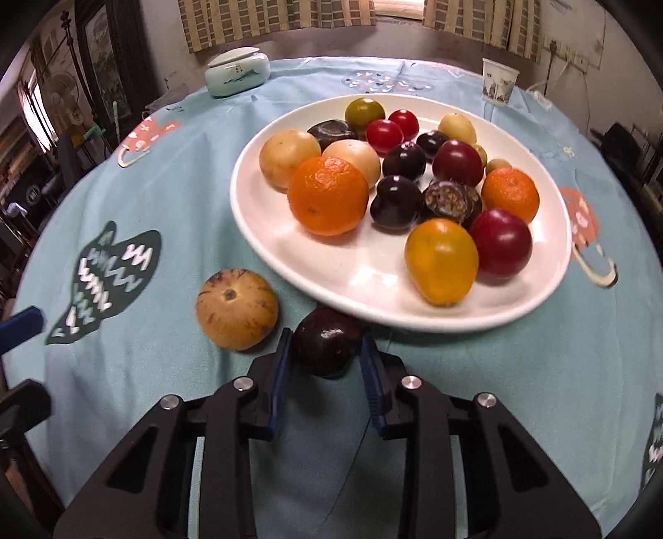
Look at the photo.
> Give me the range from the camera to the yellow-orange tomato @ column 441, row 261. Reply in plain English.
It's about 106 mm away.
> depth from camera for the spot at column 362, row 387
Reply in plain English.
Roughly 114 mm from the viewpoint.
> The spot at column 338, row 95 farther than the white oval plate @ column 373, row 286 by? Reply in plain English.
Something like 185 mm.
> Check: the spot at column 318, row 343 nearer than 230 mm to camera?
Yes
